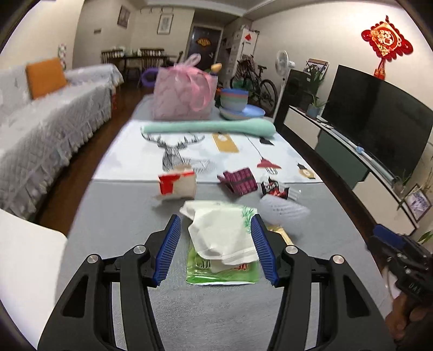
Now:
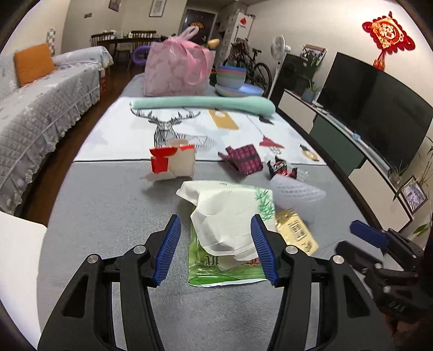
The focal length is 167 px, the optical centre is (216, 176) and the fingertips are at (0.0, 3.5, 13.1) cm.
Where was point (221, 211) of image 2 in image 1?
[213, 225]
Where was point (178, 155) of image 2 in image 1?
[181, 180]
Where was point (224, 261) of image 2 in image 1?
[215, 265]
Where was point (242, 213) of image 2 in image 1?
[229, 228]
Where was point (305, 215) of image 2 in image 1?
[291, 229]
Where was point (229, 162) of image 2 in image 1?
[226, 185]
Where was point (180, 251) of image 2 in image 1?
[180, 254]
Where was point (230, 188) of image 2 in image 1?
[220, 208]
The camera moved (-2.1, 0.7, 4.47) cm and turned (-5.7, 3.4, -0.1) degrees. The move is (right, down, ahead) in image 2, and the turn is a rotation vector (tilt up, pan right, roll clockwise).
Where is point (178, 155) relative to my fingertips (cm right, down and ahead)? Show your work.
Same point in image 1: (181, 180)
Lens distortion: small
Without the rotation = (181, 180) rotated by (5.7, -3.4, 0.1) degrees = (170, 163)
Parallax in x = 170 − 178 = -8 px, too small to triangulate
Depth ≈ 18.7 cm
Right of the camera ≈ -4.4 cm
Down from the camera ≈ -2.4 cm
Offset = (right, down, depth) − fingertips = (-4.4, -2.4, 18.7) − (0.0, 3.5, 13.1) = (-4.4, -5.9, 5.6) cm
Between the fingers? no
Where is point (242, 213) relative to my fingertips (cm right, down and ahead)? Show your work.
Same point in image 1: (229, 228)
Lens distortion: small
Without the rotation = (229, 228) rotated by (5.7, -3.4, 0.1) degrees = (219, 210)
Parallax in x = 219 − 242 = -23 px
Pixels from centre = 219 − 216 = 3 px
Depth = (focal length × move right − pixels from centre × move ahead) / parallax = (167 × (-2.1) − 3 × 4.47) / (-23) = (-350.7 − 13.41) / (-23) = -364.11 / (-23) = 15.8 cm
Right of the camera = (x − centre x) × depth / focal length = (242 − 216) × 15.8 / 167 = 2.5 cm
Down from the camera = (y − centre y) × depth / focal length = (213 − 176) × 15.8 / 167 = 3.5 cm
Offset = (right, down, depth) − fingertips = (2.5, 3.5, 15.8) − (0.0, 3.5, 13.1) = (2.5, 0.0, 2.7) cm
Between the fingers? no
